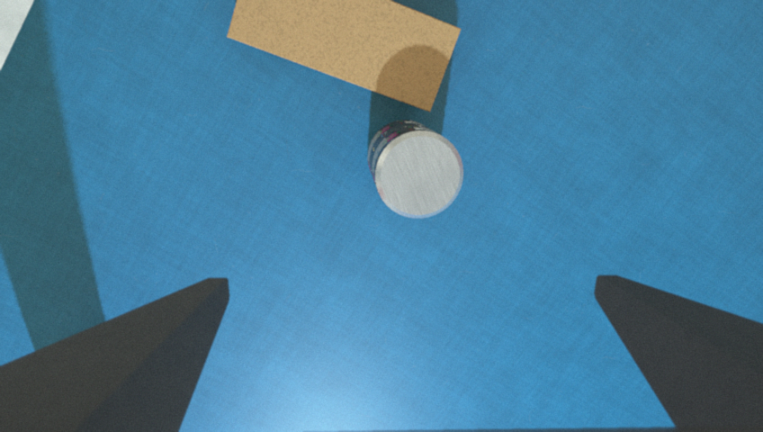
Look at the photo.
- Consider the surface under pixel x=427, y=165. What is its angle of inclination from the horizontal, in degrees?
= 0
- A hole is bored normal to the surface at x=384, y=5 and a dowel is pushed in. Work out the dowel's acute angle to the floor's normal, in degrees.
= 0
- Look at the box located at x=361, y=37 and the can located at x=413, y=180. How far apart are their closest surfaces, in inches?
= 0.5
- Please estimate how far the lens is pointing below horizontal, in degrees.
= 74
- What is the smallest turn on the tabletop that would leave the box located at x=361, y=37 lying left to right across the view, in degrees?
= 20
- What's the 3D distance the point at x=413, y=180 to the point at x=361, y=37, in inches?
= 5.3
